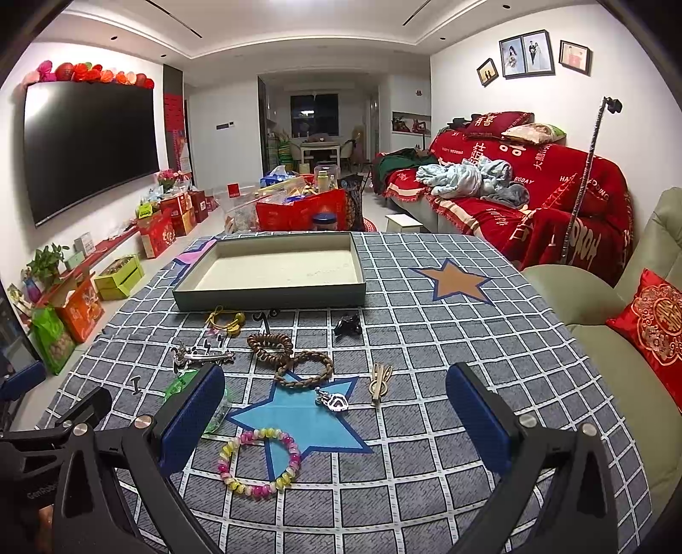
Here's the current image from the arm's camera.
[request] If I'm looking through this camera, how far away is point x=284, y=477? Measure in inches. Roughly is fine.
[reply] 6 inches
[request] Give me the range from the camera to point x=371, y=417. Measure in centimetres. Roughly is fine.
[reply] 22 centimetres
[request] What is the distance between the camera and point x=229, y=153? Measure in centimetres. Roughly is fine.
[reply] 411 centimetres
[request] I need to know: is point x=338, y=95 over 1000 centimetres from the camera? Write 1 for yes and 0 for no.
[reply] 0
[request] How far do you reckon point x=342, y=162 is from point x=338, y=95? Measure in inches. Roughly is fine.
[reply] 64 inches
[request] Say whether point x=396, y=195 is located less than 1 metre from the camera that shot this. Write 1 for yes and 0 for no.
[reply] 0
